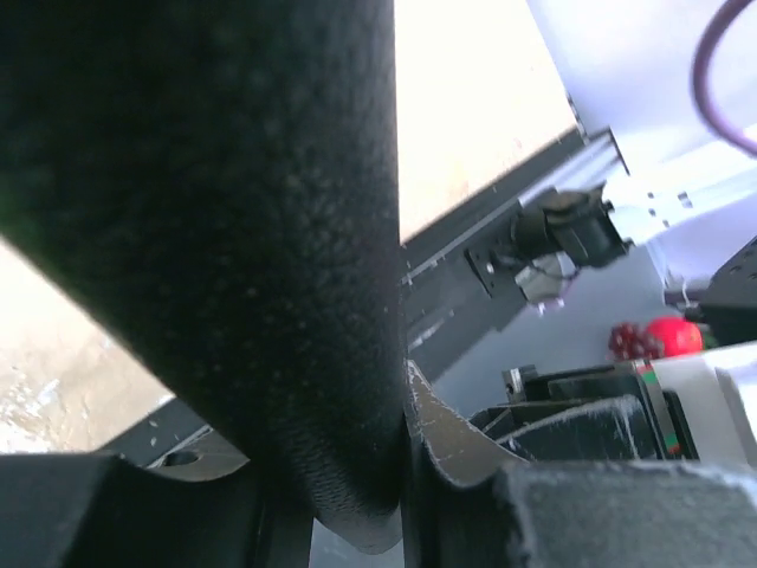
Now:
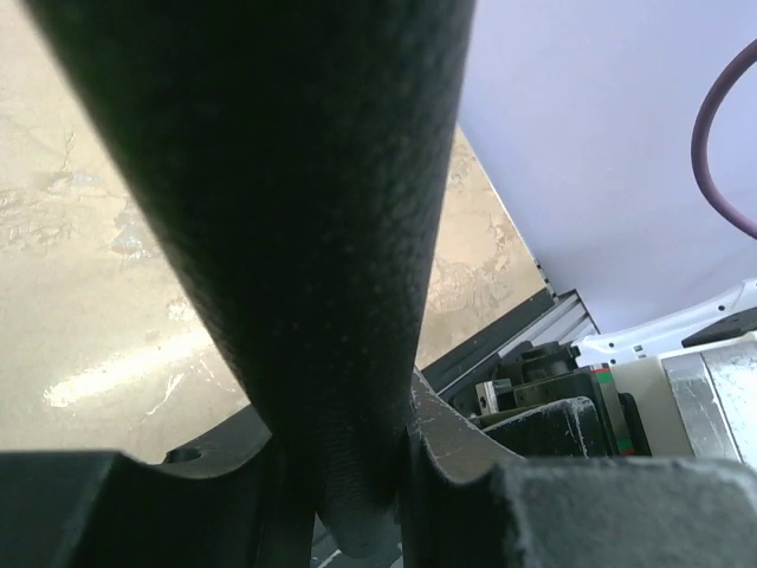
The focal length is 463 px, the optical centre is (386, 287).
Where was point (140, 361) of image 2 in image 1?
hidden
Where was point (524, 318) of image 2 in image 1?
[550, 162]
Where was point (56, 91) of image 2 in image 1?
out of view
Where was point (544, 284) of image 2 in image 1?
[575, 122]
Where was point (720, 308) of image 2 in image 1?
out of view
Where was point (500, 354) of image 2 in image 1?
[521, 202]
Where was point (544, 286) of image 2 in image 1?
[575, 126]
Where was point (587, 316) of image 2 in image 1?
[619, 158]
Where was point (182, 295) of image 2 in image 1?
hidden
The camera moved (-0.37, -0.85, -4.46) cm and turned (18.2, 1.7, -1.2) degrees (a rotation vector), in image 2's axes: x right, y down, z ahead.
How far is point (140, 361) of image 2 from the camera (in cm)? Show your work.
Same point in image 1: hidden, so can't triangulate
Depth: about 42.5 cm
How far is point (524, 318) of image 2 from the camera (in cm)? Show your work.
Same point in image 1: (550, 162)
Lens distortion: small
With the camera's turn undone = (550, 162) rotated by (-18.2, -1.7, 1.2) degrees = (531, 316)
Shift in x = 531 - 524 = 7 px, too small to triangulate
Depth: about 75.4 cm
